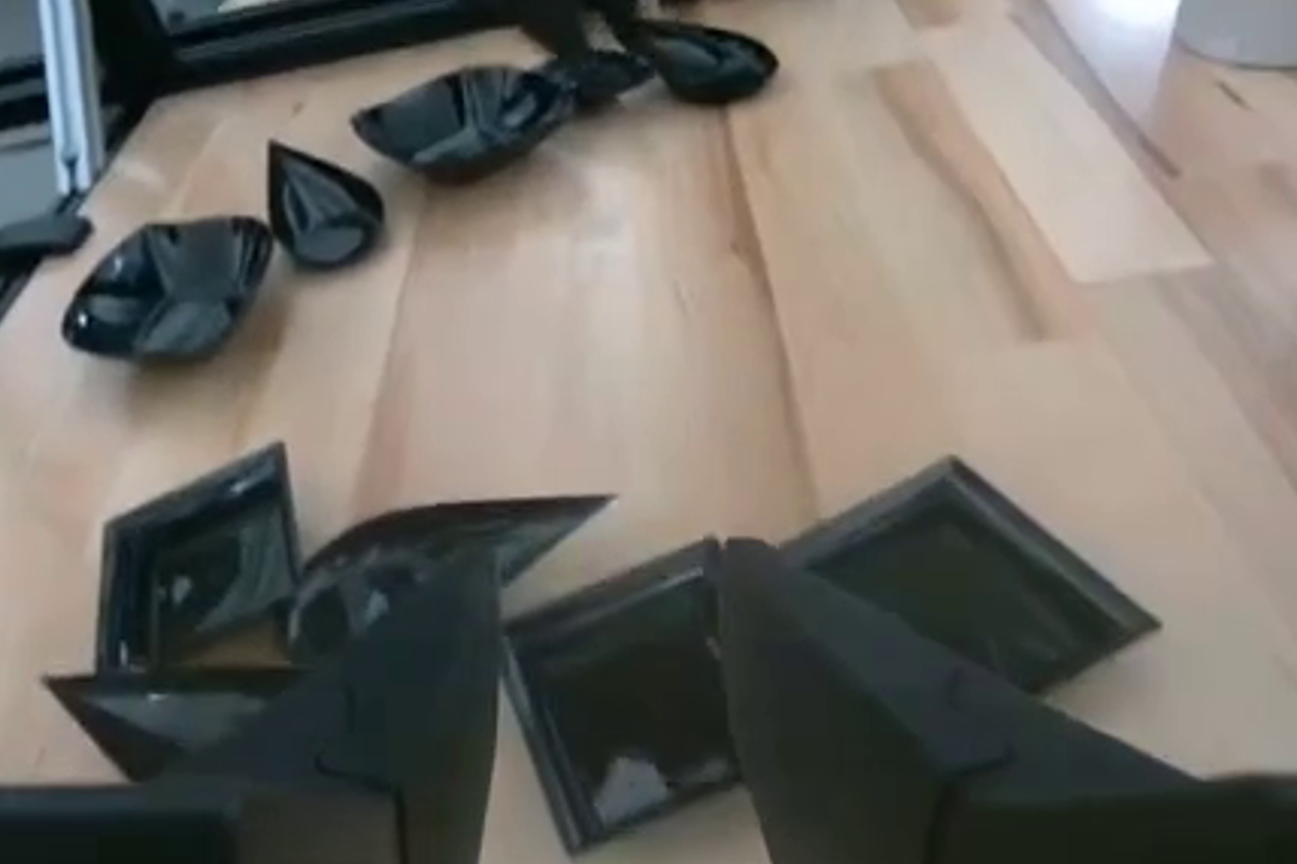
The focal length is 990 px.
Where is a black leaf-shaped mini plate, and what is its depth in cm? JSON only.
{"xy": [477, 116], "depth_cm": 45.1}
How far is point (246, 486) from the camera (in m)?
0.306
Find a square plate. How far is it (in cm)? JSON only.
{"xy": [610, 653], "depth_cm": 24.3}
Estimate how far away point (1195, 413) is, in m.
0.266
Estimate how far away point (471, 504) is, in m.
0.280
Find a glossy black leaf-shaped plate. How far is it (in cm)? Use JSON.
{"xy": [165, 298], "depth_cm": 39.4}
